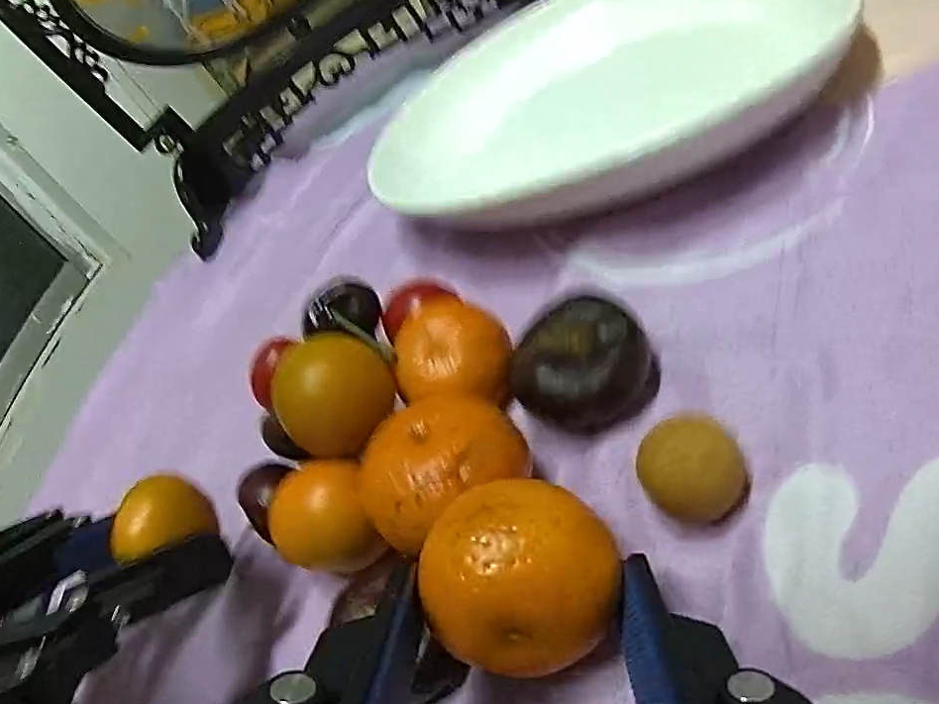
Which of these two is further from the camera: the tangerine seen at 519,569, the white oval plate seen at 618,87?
white oval plate
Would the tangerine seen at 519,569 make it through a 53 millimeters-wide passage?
yep
